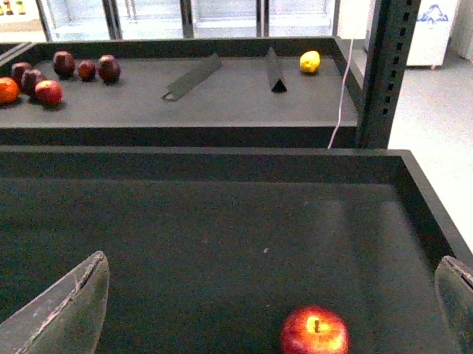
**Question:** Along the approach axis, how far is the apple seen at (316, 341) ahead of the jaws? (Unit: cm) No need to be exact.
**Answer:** 23 cm

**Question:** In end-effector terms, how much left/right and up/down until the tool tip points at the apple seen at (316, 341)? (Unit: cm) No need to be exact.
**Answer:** right 8 cm and down 33 cm

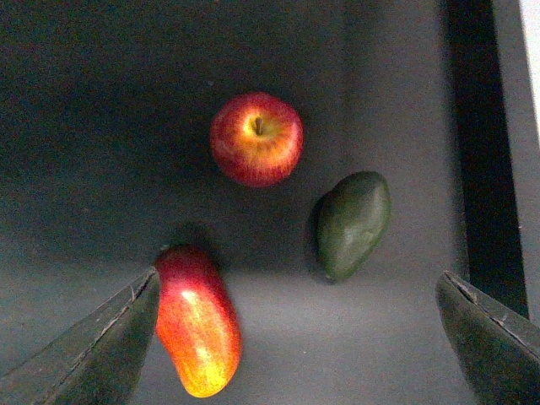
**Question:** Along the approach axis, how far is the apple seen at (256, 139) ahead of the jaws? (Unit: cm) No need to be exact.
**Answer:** 19 cm

